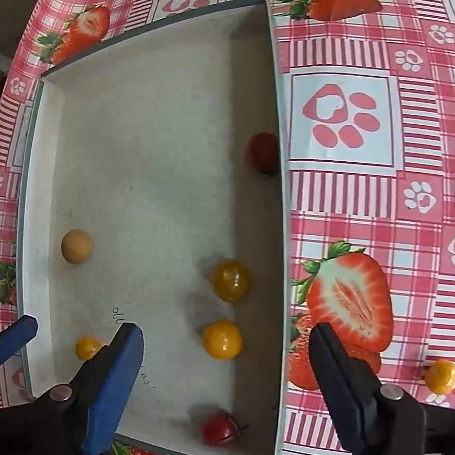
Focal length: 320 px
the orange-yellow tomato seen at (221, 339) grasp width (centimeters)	2.3
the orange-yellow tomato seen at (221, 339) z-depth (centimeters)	17.4
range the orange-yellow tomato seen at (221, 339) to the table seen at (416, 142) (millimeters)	163
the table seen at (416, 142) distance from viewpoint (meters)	0.160
